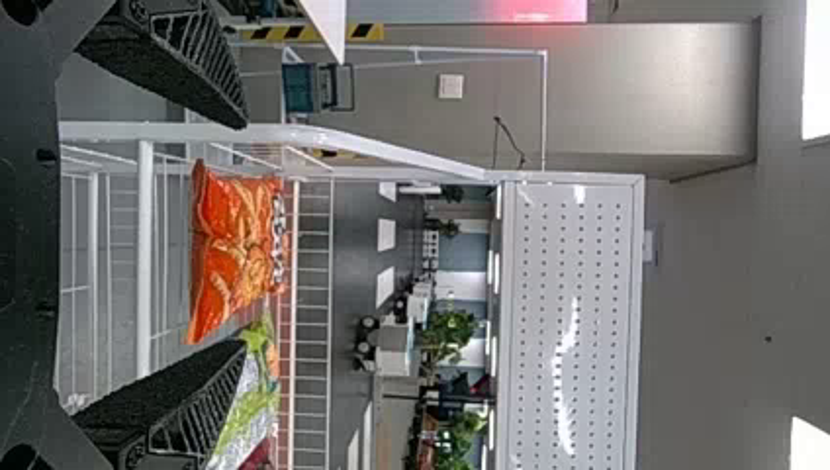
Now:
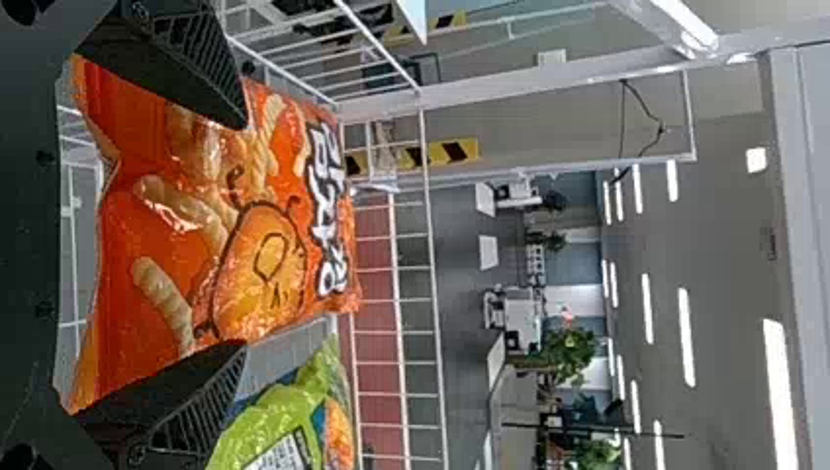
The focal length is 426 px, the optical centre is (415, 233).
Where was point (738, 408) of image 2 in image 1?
hidden
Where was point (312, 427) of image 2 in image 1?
[260, 354]
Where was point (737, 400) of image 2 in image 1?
hidden
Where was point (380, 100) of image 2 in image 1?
[307, 172]
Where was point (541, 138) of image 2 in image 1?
[435, 149]
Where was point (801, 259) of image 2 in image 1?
[504, 283]
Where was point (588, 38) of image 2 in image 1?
[481, 70]
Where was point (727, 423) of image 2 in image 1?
hidden
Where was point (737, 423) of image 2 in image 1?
hidden
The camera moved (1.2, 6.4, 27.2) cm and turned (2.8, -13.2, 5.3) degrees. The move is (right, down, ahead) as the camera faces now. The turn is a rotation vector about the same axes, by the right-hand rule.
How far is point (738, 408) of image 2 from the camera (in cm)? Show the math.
Same point in image 1: hidden, so can't triangulate
Depth ~ 399.9 cm
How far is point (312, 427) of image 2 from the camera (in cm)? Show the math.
Same point in image 1: (260, 354)
Lens distortion: small
Corrected for the turn = (260, 354) rotated by (-2.8, 13.2, -5.3) degrees = (375, 379)
Parallax in x = 375 - 312 = 63 px
Pixels from centre = 375 - 415 = -40 px
Depth = (focal length * move right - pixels from centre * move ahead) / parallax = (426 * 1.2 - (-40) * 27.2) / 63 = (511.2 - (-1088)) / 63 = 1599.2 / 63 = 25.4 cm
